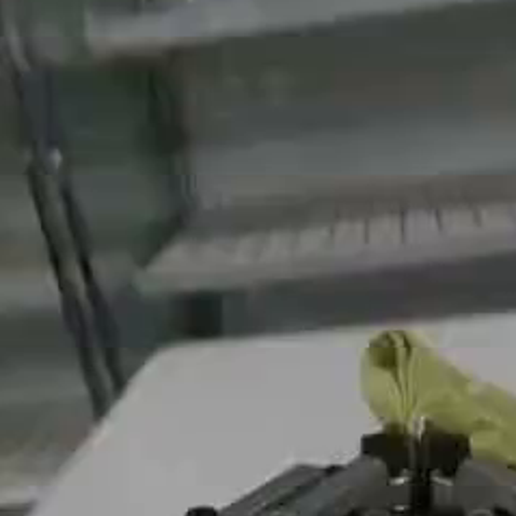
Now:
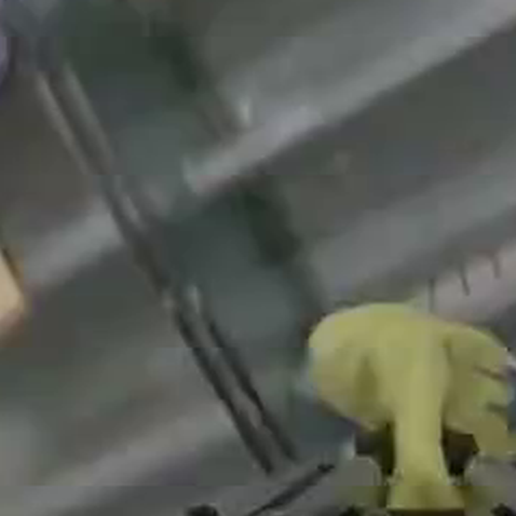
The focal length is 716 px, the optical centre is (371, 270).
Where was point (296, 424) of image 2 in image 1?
[122, 315]
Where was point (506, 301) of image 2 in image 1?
[362, 264]
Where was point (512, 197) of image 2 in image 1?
[406, 170]
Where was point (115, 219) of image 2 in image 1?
out of view
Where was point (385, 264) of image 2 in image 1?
[265, 191]
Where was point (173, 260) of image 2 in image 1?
[44, 111]
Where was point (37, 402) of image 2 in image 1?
out of view
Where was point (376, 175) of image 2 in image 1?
[285, 103]
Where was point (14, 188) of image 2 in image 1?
out of view
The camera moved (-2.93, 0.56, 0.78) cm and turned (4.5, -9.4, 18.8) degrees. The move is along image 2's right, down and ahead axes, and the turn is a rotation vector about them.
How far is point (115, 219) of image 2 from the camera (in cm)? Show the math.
Match in image 1: out of view, so can't triangulate
Depth by eye ~ 97.4 cm
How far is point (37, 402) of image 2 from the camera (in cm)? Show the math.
Match in image 1: out of view, so can't triangulate
Depth by eye ~ 158.7 cm
